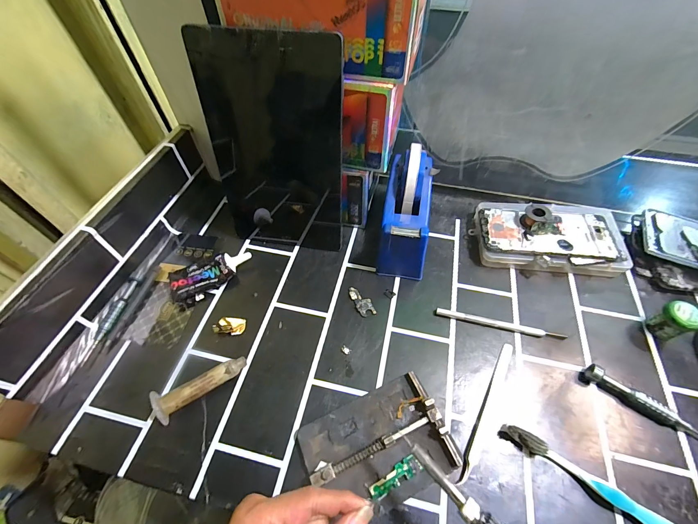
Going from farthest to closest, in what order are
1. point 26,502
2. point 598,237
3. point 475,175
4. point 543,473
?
point 26,502, point 475,175, point 598,237, point 543,473

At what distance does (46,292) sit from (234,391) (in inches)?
7.95

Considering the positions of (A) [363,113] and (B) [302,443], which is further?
(A) [363,113]

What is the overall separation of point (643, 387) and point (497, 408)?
0.154m

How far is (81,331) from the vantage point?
33.6cm

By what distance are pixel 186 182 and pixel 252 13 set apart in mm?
254

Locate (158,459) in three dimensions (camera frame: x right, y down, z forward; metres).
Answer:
(-0.175, 0.182, 0.286)

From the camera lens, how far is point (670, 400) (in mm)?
307

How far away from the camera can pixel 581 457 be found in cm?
28.1

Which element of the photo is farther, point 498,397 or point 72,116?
point 72,116

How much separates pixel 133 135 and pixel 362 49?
0.793 meters

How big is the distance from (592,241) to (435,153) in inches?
8.84

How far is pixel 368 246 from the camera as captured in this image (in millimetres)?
422

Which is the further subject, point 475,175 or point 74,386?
point 475,175

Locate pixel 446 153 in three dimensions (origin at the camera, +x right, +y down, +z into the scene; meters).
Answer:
(0.135, -0.151, 0.430)

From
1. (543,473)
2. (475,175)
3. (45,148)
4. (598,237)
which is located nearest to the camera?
(543,473)

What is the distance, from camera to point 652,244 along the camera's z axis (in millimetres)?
375

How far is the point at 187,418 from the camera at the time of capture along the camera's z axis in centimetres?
30.4

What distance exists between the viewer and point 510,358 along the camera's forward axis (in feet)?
1.083

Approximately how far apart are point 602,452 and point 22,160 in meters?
0.933

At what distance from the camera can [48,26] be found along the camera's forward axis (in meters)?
0.599

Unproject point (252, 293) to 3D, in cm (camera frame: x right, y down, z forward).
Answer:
(-12.0, 3.9, 38.5)

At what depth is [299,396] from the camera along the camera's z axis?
1.032 ft
